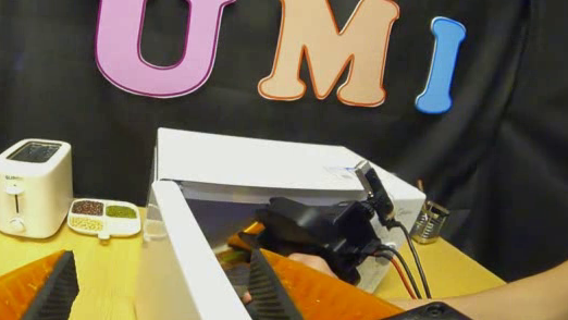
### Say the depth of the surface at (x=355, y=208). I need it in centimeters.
40.2 cm

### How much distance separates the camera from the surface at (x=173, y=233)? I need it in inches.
11.0 in

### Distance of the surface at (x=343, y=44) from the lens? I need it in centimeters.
77.2 cm

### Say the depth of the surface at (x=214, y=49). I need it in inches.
27.3 in

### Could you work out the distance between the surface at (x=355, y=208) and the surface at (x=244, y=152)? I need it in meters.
0.229 m

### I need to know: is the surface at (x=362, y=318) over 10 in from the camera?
no

